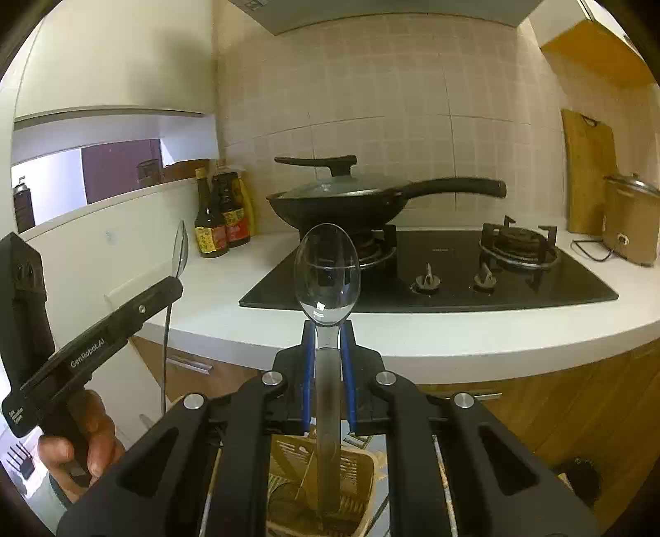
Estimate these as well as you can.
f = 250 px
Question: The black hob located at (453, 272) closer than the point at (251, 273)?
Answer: yes

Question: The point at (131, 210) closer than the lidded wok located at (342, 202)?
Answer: no

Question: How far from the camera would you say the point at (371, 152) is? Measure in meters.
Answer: That's 0.734 m.

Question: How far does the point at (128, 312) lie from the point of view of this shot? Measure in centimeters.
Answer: Its depth is about 11.8 cm.

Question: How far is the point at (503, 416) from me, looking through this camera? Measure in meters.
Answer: I'd estimate 0.296 m.

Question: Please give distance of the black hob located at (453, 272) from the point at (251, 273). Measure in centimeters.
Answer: Around 43.1 cm, point to point.

